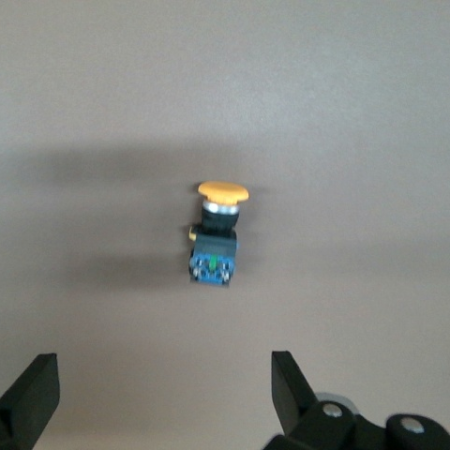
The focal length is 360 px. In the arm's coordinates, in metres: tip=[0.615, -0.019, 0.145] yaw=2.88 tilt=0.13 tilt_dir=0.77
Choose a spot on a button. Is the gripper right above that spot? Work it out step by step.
Button: at (214, 235)
Going straight down, the gripper lands at: (186, 254)
Offset right in the image ≈ 0.025 m
Offset up in the image ≈ 0.023 m
Image right, in the arm's axes = (cos(yaw), sin(yaw)) = (cos(2.88), sin(2.88)) = (-0.966, 0.259)
Image up, in the arm's axes = (-sin(yaw), cos(yaw)) = (-0.259, -0.966)
Move = offset right · image right + offset up · image up = 0.025 · (-0.966, 0.259) + 0.023 · (-0.259, -0.966) = (-0.030, -0.016) m
Goal = tip + move = (0.615, -0.019) + (-0.030, -0.016) = (0.585, -0.035) m
Distance to move = √((-0.030)² + (-0.016)²) = 0.034 m
Lined up (within 0.02 m)? 0.034 ≥ 0.02, so no
